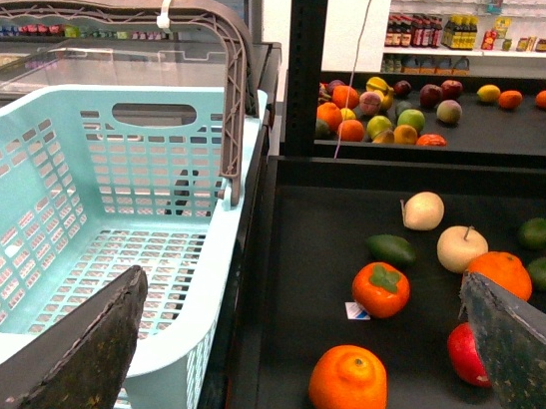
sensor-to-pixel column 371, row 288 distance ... 61 cm
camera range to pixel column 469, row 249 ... 69 cm
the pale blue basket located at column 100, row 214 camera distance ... 54 cm
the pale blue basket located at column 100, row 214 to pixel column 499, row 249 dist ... 72 cm
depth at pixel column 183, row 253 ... 50 cm
